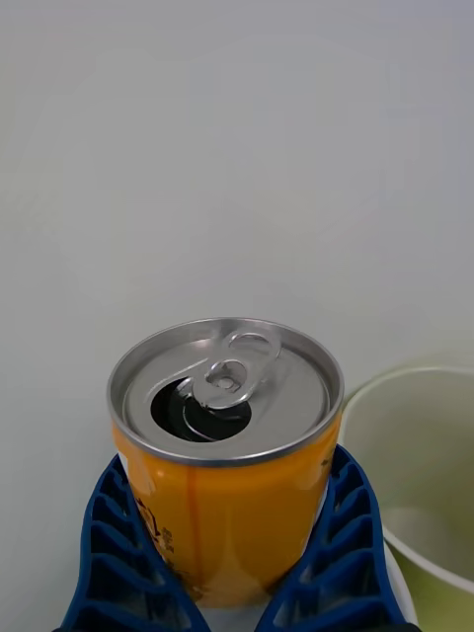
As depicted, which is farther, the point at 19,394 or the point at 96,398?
the point at 96,398

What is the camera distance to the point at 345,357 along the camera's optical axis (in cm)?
35.2

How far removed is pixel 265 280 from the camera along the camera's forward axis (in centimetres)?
27.6

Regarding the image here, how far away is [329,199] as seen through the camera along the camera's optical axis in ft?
0.900

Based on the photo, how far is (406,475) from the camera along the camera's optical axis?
44.3 cm

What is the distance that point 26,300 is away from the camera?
208mm

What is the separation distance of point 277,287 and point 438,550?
0.396 m

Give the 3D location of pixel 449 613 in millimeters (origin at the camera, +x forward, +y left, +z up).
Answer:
(290, -161, -222)

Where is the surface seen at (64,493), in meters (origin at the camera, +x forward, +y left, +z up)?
(0.271, 0.120, -0.123)

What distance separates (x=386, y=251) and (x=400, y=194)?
1.80 inches

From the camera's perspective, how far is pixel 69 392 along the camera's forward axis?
0.239m

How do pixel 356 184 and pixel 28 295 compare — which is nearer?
pixel 28 295

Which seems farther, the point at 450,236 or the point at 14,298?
the point at 450,236

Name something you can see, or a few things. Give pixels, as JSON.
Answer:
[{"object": "upright orange can", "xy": [227, 444]}]

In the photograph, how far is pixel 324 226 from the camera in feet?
0.923

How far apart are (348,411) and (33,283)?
282 mm

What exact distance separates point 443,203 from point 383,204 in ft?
0.228

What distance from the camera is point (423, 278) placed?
1.167 ft
